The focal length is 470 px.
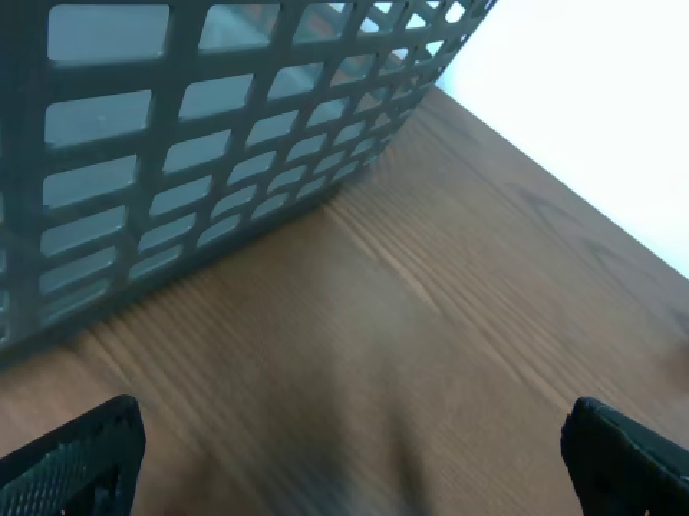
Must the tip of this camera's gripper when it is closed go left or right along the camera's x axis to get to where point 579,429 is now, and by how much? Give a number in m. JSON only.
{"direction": "right", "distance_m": 0.045}

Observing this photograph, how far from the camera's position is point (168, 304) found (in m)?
0.25

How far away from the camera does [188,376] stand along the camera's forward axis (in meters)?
0.23

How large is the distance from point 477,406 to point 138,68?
266 mm

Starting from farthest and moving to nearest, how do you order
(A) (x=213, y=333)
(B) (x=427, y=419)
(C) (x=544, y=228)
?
(C) (x=544, y=228)
(B) (x=427, y=419)
(A) (x=213, y=333)

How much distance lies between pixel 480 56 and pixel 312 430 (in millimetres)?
503

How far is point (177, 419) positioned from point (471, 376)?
186 mm

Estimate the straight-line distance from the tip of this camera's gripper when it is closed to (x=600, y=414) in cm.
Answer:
4.8

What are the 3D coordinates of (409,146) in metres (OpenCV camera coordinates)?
(0.066, -0.113, 0.472)

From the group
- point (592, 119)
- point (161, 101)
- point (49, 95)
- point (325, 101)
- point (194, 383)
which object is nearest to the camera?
point (49, 95)

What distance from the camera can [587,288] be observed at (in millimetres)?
440

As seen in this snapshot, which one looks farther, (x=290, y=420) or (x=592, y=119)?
(x=592, y=119)

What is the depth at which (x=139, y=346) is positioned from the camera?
0.23 m

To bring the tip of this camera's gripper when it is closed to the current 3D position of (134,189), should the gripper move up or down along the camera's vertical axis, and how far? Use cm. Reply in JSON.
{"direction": "up", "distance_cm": 5.5}

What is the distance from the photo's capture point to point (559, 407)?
0.32m

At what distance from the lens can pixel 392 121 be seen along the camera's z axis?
290 mm

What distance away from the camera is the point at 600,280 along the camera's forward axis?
46.1 centimetres

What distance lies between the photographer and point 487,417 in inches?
11.47

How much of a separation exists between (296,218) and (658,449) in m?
0.28

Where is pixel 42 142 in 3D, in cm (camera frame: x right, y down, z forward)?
(-6.9, -2.6, 10.6)

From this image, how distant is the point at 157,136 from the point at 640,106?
54.2cm

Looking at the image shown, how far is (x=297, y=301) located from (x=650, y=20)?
0.47 m

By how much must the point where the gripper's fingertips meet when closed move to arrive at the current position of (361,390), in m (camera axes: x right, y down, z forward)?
(0.009, 0.042, 0.171)

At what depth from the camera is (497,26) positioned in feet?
1.77

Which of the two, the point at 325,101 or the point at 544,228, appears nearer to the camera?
the point at 325,101

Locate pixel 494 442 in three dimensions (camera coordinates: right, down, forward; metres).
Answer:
(0.091, 0.112, 0.281)

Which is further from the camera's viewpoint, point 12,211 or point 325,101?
point 325,101
